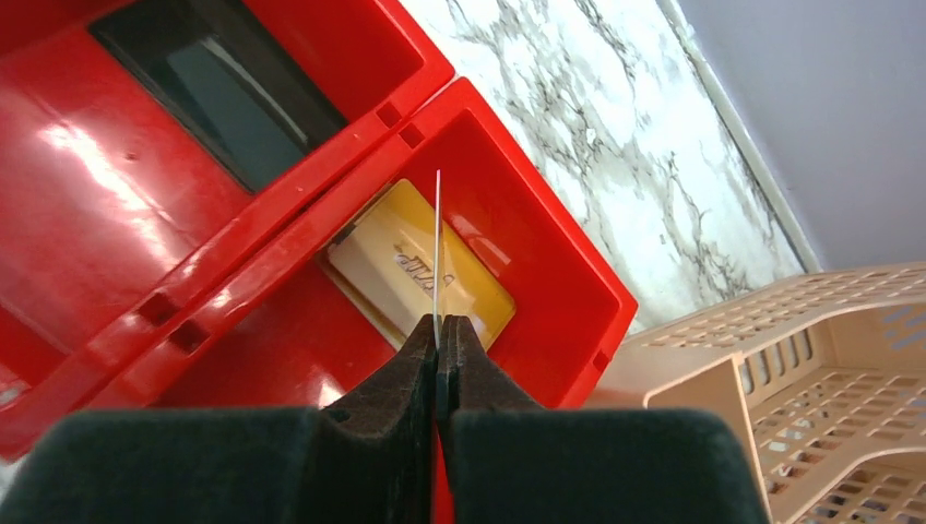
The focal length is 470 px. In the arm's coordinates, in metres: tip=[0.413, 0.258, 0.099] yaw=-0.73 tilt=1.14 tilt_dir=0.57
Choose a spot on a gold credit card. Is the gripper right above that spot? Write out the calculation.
Gold credit card: at (380, 257)
Spot straight below the gripper: (363, 334)
Error right in the picture ≈ 0.001 m
Error up in the picture ≈ 0.033 m
Picture right, in the arm's axes = (cos(yaw), sin(yaw)) = (cos(-0.73), sin(-0.73)) = (0.745, -0.667)
Picture up, in the arm's axes = (-sin(yaw), cos(yaw)) = (0.667, 0.745)
Move = error right · picture right + error up · picture up = 0.001 · (0.745, -0.667) + 0.033 · (0.667, 0.745) = (0.023, 0.024) m
Target = tip + move = (0.413, 0.258) + (0.023, 0.024) = (0.436, 0.282) m
Distance to move = √(0.023² + 0.024²) = 0.033 m
Lined up (within 0.02 m)? 0.033 ≥ 0.02, so no
